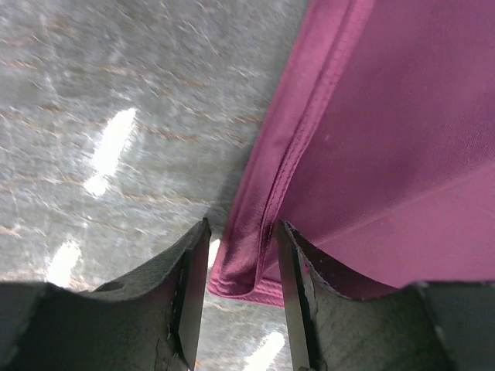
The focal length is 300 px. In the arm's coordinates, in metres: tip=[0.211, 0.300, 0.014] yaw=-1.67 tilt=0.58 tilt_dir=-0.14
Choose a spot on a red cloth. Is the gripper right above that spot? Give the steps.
Red cloth: pixel (373, 154)
Where the gripper would land: (241, 227)
Error right in the picture ≈ 0.064 m
Error up in the picture ≈ 0.035 m
Picture right, in the arm's axes = (cos(yaw), sin(yaw)) = (cos(-1.67), sin(-1.67)) = (-0.099, -0.995)
Picture up, in the arm's axes = (-sin(yaw), cos(yaw)) = (0.995, -0.099)
Move = error right * picture right + error up * picture up = 0.064 * (-0.099, -0.995) + 0.035 * (0.995, -0.099) = (0.028, -0.067) m
Goal = tip + move = (0.211, 0.300) + (0.028, -0.067) = (0.239, 0.233) m
Length of the move = sqrt(0.028^2 + (-0.067)^2) = 0.073 m
Lined up (within 0.02 m)? 0.073 >= 0.02, so no
